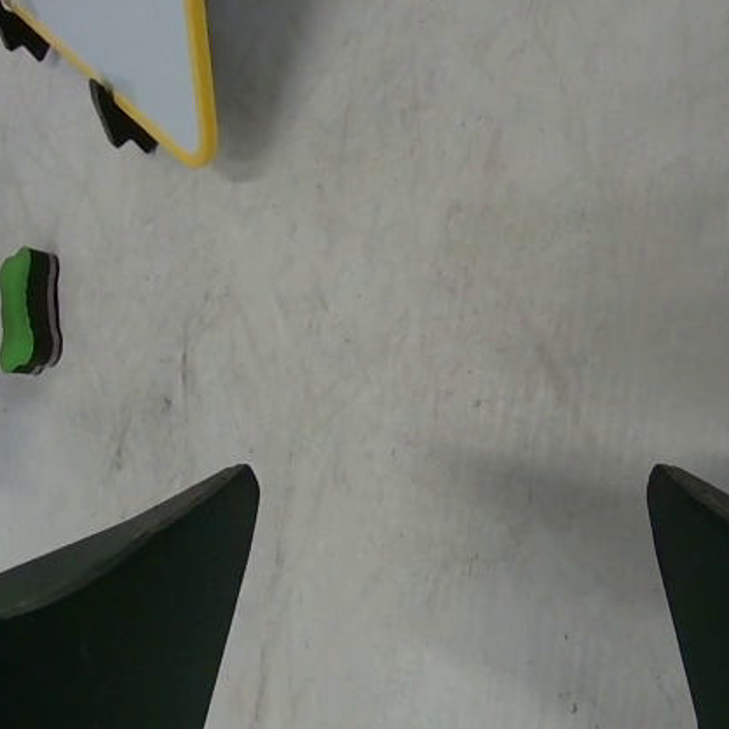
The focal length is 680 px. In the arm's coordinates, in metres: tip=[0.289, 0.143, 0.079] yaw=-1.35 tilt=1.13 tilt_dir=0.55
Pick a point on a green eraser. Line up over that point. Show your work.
Green eraser: pixel (28, 274)
Where the gripper would land: (586, 492)
Offset right in the image ≈ -0.335 m
Offset up in the image ≈ 0.128 m
Image right, in the arm's axes = (cos(yaw), sin(yaw)) = (cos(-1.35), sin(-1.35)) = (0.219, -0.976)
Image up, in the arm's axes = (-sin(yaw), cos(yaw)) = (0.976, 0.219)
Move = offset right · image right + offset up · image up = -0.335 · (0.219, -0.976) + 0.128 · (0.976, 0.219) = (0.052, 0.355) m
Goal = tip + move = (0.289, 0.143) + (0.052, 0.355) = (0.341, 0.498) m
Length of the move = √(0.052² + 0.355²) = 0.359 m
Lined up already (within 0.02 m)? 0.359 ≥ 0.02, so no
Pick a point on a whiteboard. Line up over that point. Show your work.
Whiteboard: pixel (133, 32)
Where the gripper would land: (586, 492)
Offset right in the image ≈ -0.178 m
Offset up in the image ≈ 0.197 m
Image right, in the arm's axes = (cos(yaw), sin(yaw)) = (cos(-1.35), sin(-1.35)) = (0.219, -0.976)
Image up, in the arm's axes = (-sin(yaw), cos(yaw)) = (0.976, 0.219)
Move = offset right · image right + offset up · image up = -0.178 · (0.219, -0.976) + 0.197 · (0.976, 0.219) = (0.153, 0.217) m
Goal = tip + move = (0.289, 0.143) + (0.153, 0.217) = (0.442, 0.360) m
Length of the move = √(0.153² + 0.217²) = 0.266 m
Lined up already (within 0.02 m)? 0.266 ≥ 0.02, so no
